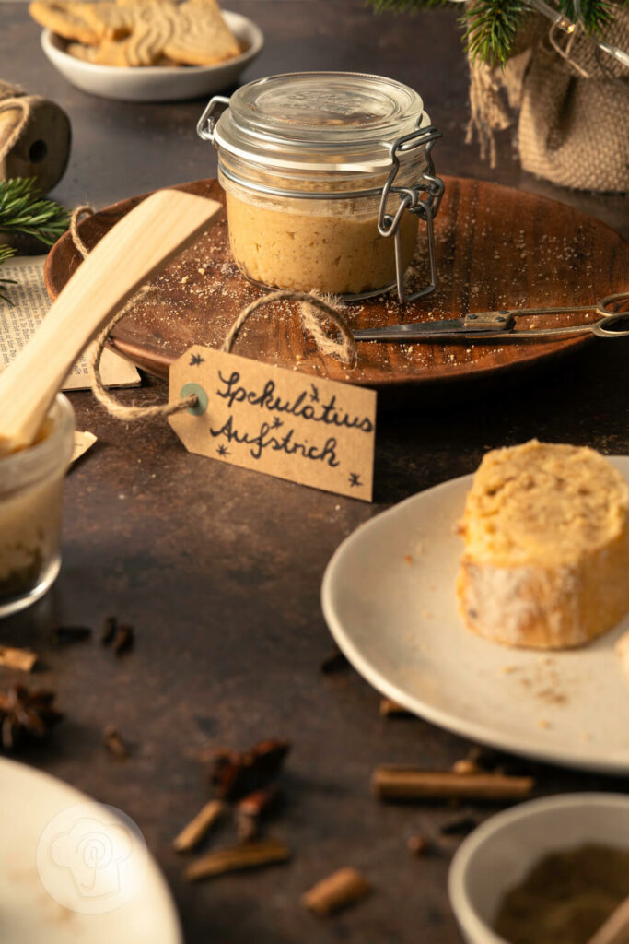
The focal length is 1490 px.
1. Quick question, how long is the cinnamon stick seen at (445, 785)? (in centimeters) Use a full sentence.
Taking its longest dimension, the cinnamon stick seen at (445, 785) measures about 5.2cm.
2. I need the width of the metal clasp on jar seen at (412, 204). (in centimeters) Use a full sentence.
A grasp on the metal clasp on jar seen at (412, 204) requires a jaw opening of about 2.5cm.
3. Depth-wise, which is further back, the cinnamon stick seen at (445, 785) or the glass jar lid? Use a full sentence.
In this photo, of the cinnamon stick seen at (445, 785) and the glass jar lid, the more distant one is the glass jar lid.
4. Jaw opening for the cinnamon stick seen at (445, 785)? (in centimeters) Tell me briefly.
For the cinnamon stick seen at (445, 785), the width is 0.9cm.
5. Quick question, how long is the glass jar lid? (in centimeters) Use a full sentence.
The span of the glass jar lid along its longest direction is 9.2cm.
